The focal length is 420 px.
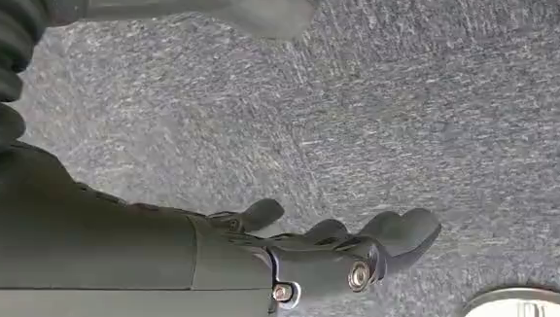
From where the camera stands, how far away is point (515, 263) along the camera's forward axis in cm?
80.1

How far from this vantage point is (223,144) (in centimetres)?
96.7

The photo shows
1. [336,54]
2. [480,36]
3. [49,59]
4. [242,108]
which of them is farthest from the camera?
[49,59]

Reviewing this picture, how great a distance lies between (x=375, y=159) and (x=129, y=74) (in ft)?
1.89

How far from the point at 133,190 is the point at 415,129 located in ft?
2.73

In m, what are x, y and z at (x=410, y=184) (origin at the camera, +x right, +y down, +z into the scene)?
(0.257, 0.051, 0.805)

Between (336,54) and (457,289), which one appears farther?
(457,289)

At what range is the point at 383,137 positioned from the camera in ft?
2.53

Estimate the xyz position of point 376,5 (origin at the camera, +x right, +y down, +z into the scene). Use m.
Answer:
(0.151, -0.239, 0.640)

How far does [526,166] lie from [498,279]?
294 millimetres

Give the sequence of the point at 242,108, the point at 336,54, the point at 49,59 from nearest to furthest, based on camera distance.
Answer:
the point at 336,54, the point at 242,108, the point at 49,59

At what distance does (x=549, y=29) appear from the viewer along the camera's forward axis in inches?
21.76

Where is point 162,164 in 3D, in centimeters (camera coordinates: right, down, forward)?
(-29.4, 1.6, 110.7)

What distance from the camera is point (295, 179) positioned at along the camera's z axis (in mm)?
931

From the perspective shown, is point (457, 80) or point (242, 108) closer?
point (457, 80)

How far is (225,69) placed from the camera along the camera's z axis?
2.767 feet

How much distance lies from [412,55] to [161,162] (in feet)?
2.29

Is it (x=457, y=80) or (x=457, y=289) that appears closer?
(x=457, y=80)

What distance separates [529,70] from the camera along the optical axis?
0.59 m

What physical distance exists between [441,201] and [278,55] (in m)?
0.42

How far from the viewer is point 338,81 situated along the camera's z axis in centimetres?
74.5

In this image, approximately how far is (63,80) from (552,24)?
1052 millimetres

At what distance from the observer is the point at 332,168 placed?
86.8 centimetres
